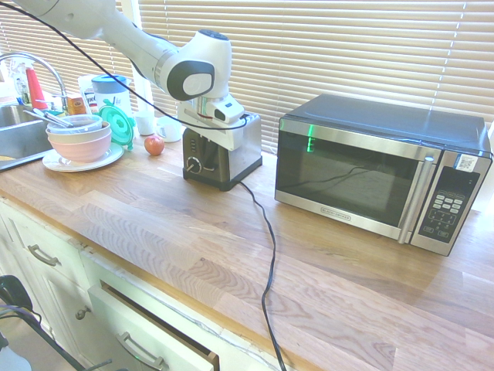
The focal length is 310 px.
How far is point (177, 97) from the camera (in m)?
0.626
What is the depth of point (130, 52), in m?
0.628
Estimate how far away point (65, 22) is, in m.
0.430
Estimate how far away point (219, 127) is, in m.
0.752
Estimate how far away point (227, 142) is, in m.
0.758
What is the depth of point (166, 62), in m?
0.601
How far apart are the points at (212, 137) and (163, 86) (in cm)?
19.5
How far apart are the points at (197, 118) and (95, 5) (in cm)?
37.1
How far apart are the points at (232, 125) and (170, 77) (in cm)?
17.9
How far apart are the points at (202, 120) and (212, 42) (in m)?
0.204
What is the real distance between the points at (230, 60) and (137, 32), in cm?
19.3
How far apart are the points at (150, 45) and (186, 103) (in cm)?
17.0
